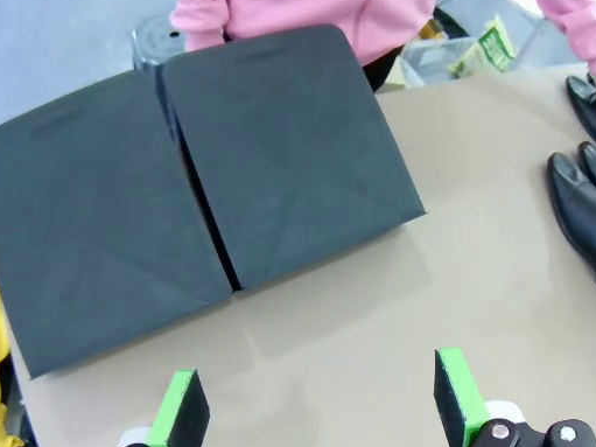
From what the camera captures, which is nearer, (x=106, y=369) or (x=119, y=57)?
(x=106, y=369)

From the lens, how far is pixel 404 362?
1.426ft

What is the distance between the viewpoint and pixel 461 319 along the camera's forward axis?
464 mm

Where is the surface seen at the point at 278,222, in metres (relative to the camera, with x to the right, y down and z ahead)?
(-0.019, -0.001, 0.408)

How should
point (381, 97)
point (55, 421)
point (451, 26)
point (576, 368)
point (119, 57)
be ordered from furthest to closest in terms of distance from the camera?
point (451, 26), point (119, 57), point (381, 97), point (576, 368), point (55, 421)

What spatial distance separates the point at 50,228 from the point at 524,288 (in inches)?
21.72

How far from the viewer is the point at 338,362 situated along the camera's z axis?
1.400 ft

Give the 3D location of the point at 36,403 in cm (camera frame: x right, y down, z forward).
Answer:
(-28.0, 18.5, 36.1)

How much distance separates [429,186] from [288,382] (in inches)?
12.05

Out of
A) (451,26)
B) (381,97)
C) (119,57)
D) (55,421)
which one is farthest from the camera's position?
(451,26)

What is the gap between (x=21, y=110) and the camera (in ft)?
5.178

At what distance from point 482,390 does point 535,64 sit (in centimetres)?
243.2

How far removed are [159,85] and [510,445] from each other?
0.431m

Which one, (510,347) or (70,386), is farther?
(510,347)

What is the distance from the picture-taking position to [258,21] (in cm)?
53.5

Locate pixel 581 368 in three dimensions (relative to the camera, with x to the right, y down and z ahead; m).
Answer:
(0.380, 0.189, 0.454)

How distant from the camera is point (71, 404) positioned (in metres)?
0.368

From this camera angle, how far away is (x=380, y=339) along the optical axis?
1.453 feet

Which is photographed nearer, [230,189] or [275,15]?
[230,189]

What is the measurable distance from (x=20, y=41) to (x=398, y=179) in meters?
2.238

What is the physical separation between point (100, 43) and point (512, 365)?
208.5cm

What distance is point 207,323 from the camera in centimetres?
42.6

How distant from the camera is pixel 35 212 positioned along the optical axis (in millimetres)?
354
